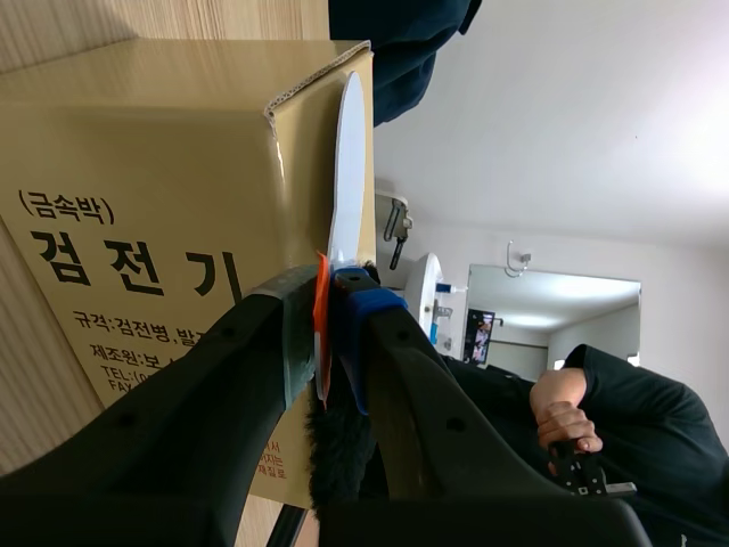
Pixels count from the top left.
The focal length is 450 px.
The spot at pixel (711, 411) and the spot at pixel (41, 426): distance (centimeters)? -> about 276 cm
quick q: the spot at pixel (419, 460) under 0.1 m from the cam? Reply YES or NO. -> YES
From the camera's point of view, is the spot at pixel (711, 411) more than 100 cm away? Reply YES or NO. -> YES
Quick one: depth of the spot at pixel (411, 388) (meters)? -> about 0.07 m
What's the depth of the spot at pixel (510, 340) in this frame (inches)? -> about 124 in
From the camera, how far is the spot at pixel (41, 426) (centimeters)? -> about 17 cm
